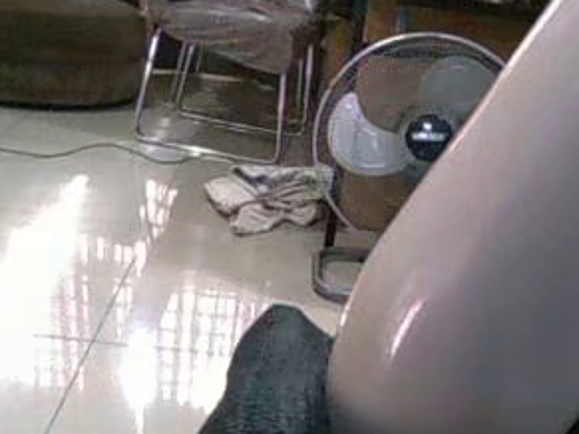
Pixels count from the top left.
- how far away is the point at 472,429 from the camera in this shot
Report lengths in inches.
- About 2.5 in
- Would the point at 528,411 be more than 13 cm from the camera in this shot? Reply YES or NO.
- NO
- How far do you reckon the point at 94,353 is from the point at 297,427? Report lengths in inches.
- About 49.2 in
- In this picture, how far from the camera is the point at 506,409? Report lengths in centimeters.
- About 6.3 cm
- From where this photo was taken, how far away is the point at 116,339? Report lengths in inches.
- About 51.8 in
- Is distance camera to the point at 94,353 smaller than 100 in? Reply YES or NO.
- YES
